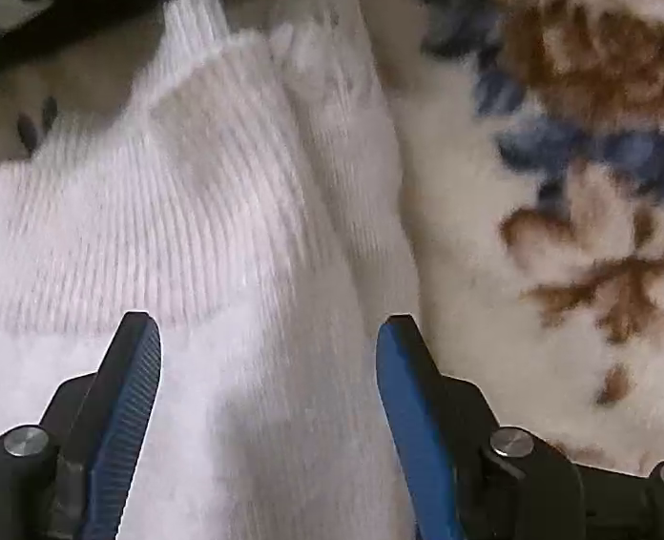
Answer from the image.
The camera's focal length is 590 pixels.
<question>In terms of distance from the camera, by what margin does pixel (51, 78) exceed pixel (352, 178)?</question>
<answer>roughly 6.3 cm</answer>
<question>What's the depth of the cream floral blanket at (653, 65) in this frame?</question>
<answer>roughly 15.9 cm</answer>
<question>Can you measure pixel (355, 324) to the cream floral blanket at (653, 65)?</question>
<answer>roughly 12.2 cm</answer>
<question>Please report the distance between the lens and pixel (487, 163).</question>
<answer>roughly 18.1 cm</answer>
